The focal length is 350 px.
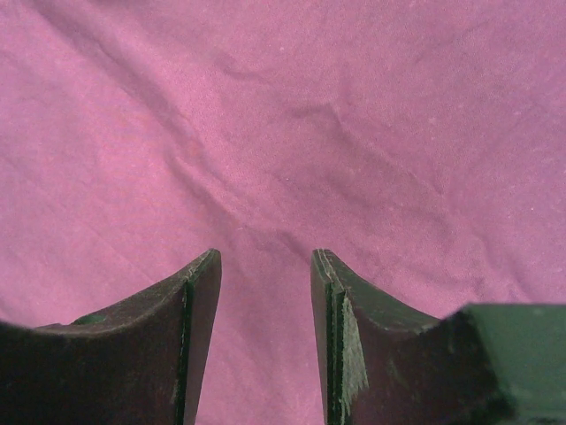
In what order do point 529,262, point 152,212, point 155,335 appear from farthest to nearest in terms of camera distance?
point 152,212 → point 529,262 → point 155,335

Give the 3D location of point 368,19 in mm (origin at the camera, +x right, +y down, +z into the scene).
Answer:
(48, -111, 195)

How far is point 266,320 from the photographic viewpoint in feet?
0.77

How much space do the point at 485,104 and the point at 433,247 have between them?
86 millimetres

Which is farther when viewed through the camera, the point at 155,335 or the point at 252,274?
the point at 252,274

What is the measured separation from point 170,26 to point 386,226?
0.18 meters

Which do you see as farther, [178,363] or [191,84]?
[191,84]

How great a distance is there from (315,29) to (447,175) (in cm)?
11.4

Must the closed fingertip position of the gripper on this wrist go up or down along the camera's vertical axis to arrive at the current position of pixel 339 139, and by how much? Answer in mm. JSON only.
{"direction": "up", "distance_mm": 62}

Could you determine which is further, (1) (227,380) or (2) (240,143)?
(1) (227,380)

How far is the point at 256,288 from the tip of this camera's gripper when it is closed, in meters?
0.09

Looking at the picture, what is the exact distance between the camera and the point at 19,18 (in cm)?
23.0

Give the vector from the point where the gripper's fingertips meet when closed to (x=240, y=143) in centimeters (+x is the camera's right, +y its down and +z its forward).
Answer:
(-1.9, -6.2, 6.8)

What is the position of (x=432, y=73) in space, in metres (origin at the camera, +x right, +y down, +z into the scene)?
(0.083, -0.080, 0.193)

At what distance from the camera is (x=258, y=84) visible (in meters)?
0.21

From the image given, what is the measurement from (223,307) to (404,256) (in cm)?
12.4

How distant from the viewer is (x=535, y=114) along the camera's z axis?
18.8 centimetres

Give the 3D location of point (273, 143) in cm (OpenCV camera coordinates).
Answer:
(-0.6, -4.4, 21.4)

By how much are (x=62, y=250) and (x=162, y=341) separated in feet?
0.74

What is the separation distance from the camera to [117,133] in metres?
0.23

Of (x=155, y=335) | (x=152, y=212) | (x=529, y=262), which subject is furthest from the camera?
(x=152, y=212)

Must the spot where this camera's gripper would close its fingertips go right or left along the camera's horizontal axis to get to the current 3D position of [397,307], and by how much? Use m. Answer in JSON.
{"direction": "right", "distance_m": 0.035}

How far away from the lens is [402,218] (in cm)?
20.8

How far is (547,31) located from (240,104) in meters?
0.17

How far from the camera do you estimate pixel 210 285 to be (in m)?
0.13

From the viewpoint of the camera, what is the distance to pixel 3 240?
0.859 ft

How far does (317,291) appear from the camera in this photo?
0.13 metres
